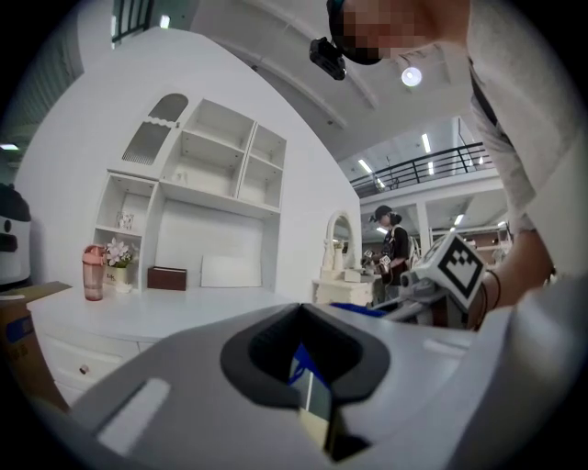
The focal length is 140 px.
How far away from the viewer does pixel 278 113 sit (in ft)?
4.008

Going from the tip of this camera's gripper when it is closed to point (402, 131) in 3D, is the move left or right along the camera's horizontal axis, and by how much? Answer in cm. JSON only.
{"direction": "right", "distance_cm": 370.9}

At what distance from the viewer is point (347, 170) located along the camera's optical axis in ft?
19.197

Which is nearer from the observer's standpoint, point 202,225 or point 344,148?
point 202,225

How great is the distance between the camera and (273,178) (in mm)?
1012

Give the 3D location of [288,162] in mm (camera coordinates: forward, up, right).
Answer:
(1241, 719, -82)

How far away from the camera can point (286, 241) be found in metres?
1.153

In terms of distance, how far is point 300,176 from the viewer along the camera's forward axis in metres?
1.335

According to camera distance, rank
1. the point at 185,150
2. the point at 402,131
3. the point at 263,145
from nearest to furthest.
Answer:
the point at 185,150
the point at 263,145
the point at 402,131

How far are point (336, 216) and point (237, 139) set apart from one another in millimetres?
1315

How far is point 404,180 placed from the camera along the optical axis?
340.9 centimetres

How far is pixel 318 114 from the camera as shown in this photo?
12.552 ft

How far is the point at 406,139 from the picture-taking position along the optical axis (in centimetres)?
371.3

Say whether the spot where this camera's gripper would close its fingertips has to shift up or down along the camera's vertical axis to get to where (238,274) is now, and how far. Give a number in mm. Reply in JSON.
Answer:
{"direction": "down", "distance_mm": 193}

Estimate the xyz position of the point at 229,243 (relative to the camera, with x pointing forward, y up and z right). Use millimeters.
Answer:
(876, -44, -459)

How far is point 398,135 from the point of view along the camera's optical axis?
3612 mm

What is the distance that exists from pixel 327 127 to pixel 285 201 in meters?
4.988

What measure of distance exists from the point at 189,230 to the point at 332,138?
5886mm

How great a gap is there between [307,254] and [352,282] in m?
0.500

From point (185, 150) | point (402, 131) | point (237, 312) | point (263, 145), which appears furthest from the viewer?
point (402, 131)

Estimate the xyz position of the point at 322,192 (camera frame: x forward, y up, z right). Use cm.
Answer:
(155.2, 52.3, 28.5)

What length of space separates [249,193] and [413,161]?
174.92 inches

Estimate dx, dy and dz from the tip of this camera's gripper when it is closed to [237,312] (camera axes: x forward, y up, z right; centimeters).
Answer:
(34.8, -22.9, -23.2)

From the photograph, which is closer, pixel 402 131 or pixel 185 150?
pixel 185 150

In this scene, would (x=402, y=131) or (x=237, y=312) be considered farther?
(x=402, y=131)

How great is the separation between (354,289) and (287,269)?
58.2cm

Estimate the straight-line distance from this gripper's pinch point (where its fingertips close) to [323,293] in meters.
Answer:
1.255
